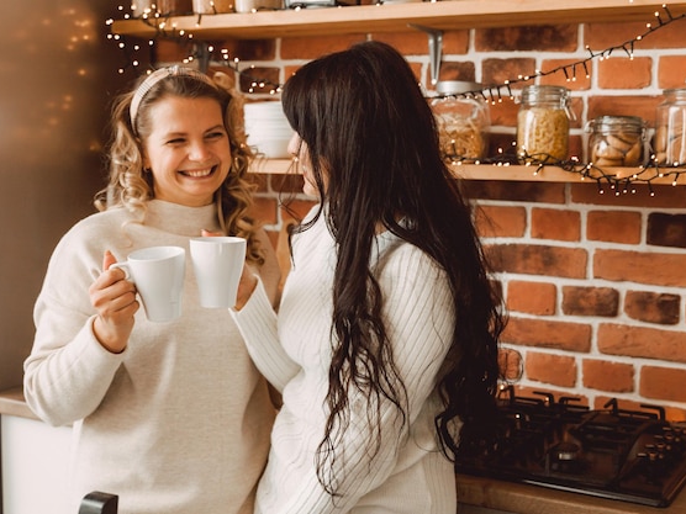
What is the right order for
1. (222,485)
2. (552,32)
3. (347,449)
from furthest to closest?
(552,32), (222,485), (347,449)

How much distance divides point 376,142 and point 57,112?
1.15m

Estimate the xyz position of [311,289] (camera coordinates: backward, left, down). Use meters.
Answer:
(-1.59, 0.05, 0.05)

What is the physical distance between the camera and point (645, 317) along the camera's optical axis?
2.12 m

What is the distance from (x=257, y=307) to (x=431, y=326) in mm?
354

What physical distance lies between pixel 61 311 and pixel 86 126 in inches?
32.9

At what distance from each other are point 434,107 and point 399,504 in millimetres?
922

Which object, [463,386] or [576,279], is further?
[576,279]

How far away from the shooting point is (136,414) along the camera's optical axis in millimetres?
1715

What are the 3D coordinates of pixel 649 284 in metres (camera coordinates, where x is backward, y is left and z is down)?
(-2.11, -0.66, 0.06)

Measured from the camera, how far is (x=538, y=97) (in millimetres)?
1999

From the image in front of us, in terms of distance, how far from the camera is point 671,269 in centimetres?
209

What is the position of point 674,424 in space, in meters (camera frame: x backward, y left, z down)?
(-2.01, -0.68, 0.35)

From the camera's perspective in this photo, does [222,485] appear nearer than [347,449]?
No

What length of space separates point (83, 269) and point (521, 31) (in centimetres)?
112

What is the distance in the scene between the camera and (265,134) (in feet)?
7.35

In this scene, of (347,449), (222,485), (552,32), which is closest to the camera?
(347,449)

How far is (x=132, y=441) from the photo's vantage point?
67.1 inches

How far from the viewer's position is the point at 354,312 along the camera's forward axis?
4.64 feet

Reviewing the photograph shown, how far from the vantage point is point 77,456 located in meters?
1.76

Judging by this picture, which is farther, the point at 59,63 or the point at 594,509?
the point at 59,63

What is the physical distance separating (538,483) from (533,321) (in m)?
0.65

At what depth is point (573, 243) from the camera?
2.18 m
